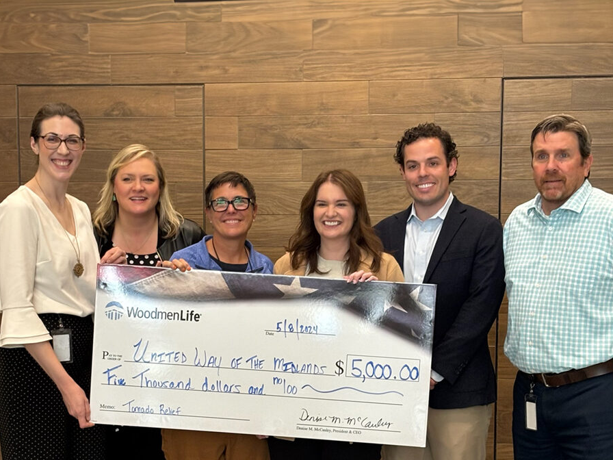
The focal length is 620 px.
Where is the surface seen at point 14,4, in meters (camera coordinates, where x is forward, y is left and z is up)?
(3.74, 1.77, 1.37)

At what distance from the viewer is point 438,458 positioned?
8.23ft

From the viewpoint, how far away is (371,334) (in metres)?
2.23

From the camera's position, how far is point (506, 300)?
3.47 metres

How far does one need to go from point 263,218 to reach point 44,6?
184 cm

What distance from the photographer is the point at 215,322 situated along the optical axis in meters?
2.28

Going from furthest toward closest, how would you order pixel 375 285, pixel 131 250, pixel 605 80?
pixel 605 80, pixel 131 250, pixel 375 285

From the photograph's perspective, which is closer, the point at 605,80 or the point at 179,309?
the point at 179,309

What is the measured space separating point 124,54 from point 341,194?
1980 mm

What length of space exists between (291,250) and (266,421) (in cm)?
67

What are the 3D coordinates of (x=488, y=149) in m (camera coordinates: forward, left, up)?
(3.47, -1.03, 0.45)

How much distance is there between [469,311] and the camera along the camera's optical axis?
238 cm

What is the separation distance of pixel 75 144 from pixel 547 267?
1.81 metres

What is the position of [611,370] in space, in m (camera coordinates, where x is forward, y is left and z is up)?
(2.18, -1.08, -0.50)

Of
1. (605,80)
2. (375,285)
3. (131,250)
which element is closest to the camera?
(375,285)

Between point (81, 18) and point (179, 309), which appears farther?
point (81, 18)

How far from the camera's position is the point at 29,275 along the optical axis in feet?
7.05

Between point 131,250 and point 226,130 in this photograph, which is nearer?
point 131,250

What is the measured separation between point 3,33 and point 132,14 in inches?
32.2

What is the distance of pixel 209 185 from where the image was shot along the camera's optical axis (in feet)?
8.74

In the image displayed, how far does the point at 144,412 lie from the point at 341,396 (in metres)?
0.74

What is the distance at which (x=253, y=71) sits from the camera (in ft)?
11.8

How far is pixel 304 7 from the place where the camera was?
352cm
